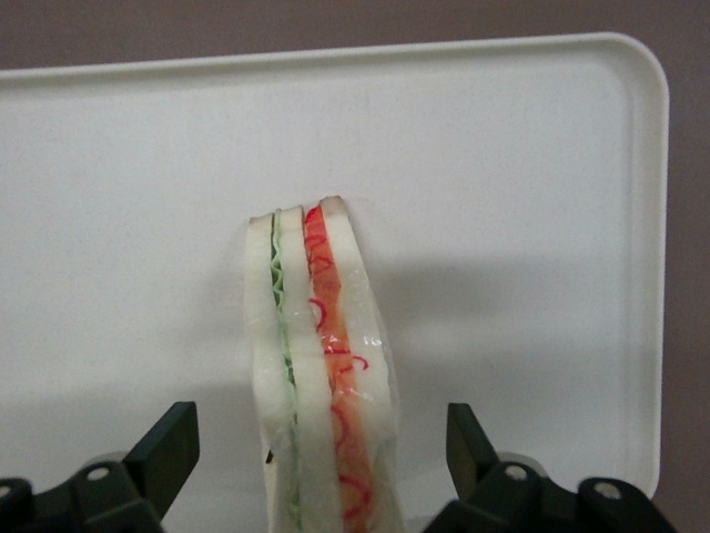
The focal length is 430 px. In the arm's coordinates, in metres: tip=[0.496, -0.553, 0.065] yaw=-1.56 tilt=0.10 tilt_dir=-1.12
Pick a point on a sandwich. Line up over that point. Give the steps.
Sandwich: pixel (318, 378)
Spot straight below the gripper: (326, 410)
Gap right in the image: about -0.002 m
Gap up in the image: about 0.019 m
Image right, in the arm's axes = (cos(yaw), sin(yaw)) = (cos(-1.56), sin(-1.56)) = (0.011, -1.000)
Image up, in the arm's axes = (-sin(yaw), cos(yaw)) = (1.000, 0.011)
Move = gap right * image right + gap up * image up = -0.002 * (0.011, -1.000) + 0.019 * (1.000, 0.011) = (0.019, 0.002) m
New position = tip + move = (0.496, -0.553) + (0.019, 0.002) = (0.515, -0.551) m
Length of the move = sqrt(0.019^2 + 0.002^2) = 0.019 m
Already lined up (within 0.02 m)? 0.019 < 0.02, so yes
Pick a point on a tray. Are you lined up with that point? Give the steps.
Tray: pixel (533, 154)
Spot straight below the gripper: (326, 410)
Gap right in the image: about 0.109 m
Gap up in the image: about 0.104 m
Image right, in the arm's axes = (cos(yaw), sin(yaw)) = (cos(-1.56), sin(-1.56)) = (0.011, -1.000)
Image up, in the arm's axes = (-sin(yaw), cos(yaw)) = (1.000, 0.011)
Move = gap right * image right + gap up * image up = 0.109 * (0.011, -1.000) + 0.104 * (1.000, 0.011) = (0.105, -0.108) m
New position = tip + move = (0.496, -0.553) + (0.105, -0.108) = (0.601, -0.661) m
Length of the move = sqrt(0.105^2 + (-0.108)^2) = 0.151 m
Lined up (within 0.02 m)? 0.151 >= 0.02, so no
